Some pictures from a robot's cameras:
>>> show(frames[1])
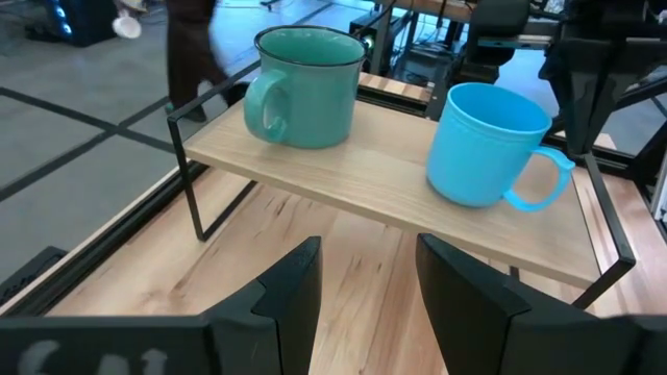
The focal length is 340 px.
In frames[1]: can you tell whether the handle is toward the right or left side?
right

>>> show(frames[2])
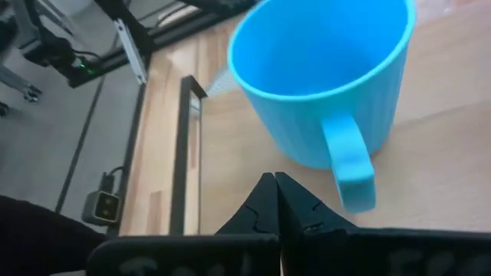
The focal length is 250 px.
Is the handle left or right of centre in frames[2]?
right

